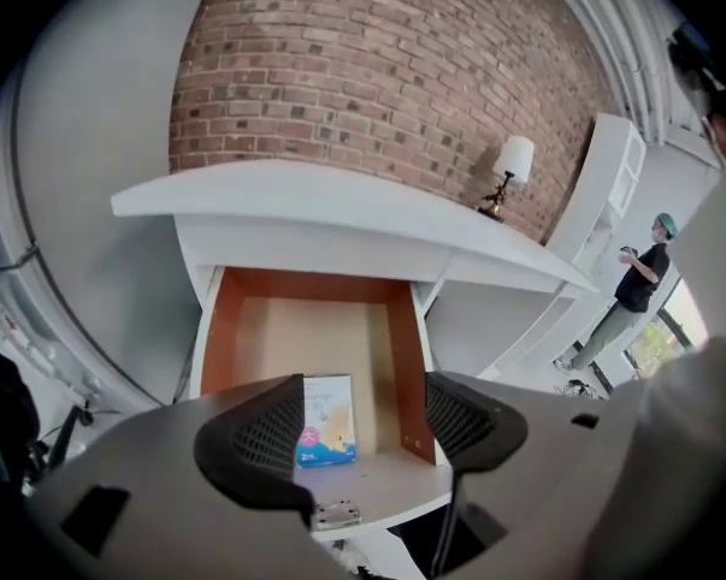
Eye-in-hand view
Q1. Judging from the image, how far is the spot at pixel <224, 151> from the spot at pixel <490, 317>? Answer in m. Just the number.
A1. 1.153

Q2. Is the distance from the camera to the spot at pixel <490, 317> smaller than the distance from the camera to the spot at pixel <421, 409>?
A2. No

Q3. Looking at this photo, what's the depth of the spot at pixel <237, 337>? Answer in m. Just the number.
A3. 0.301

